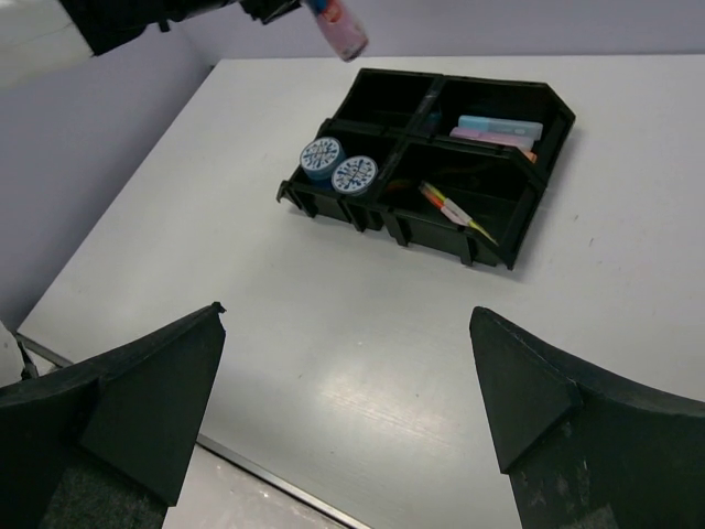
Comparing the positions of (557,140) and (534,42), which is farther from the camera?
(534,42)

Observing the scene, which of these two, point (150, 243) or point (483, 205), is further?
point (150, 243)

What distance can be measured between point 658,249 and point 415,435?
0.332 metres

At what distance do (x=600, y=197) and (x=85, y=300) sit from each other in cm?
79.3

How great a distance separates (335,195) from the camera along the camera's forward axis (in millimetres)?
559

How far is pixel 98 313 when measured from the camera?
693 millimetres

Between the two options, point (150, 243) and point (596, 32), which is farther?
point (150, 243)

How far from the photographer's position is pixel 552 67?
25.74 inches

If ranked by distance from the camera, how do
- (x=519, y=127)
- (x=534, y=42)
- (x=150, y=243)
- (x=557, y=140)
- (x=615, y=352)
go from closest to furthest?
(x=615, y=352) → (x=557, y=140) → (x=519, y=127) → (x=534, y=42) → (x=150, y=243)

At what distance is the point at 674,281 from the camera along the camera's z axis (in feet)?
1.465

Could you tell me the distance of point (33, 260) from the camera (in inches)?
30.54

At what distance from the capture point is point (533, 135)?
0.580 metres

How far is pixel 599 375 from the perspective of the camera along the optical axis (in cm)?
8.8

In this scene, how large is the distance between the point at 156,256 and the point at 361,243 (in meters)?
0.362

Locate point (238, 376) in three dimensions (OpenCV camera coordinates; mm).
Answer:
(-159, 148, 554)

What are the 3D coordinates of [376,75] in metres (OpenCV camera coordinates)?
(0.021, -0.286, 0.664)

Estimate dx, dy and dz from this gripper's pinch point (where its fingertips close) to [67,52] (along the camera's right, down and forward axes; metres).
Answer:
(-0.235, -0.190, 0.200)

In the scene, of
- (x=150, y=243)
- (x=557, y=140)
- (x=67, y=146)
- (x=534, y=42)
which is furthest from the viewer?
(x=67, y=146)

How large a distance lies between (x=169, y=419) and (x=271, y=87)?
33.72 inches

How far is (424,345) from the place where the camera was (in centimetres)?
49.8

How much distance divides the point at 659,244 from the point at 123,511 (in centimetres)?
54.1

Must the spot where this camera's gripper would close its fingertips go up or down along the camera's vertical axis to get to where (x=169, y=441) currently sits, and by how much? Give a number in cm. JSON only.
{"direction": "down", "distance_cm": 2.7}

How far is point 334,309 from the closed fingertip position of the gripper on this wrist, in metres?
0.414

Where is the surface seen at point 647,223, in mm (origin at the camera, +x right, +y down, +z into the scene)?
(324, -43, 487)

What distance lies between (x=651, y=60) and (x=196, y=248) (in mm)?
731

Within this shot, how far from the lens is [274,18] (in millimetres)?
492

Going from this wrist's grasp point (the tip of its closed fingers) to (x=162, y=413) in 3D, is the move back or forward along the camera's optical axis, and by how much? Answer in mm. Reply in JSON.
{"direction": "back", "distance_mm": 44}
